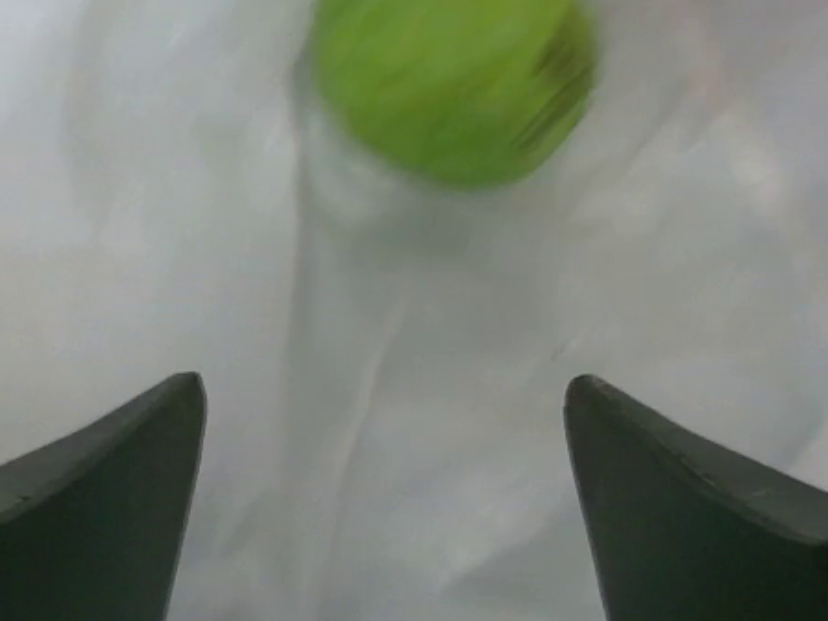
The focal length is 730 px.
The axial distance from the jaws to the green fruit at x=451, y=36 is 7 cm.
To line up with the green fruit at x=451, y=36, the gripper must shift right.
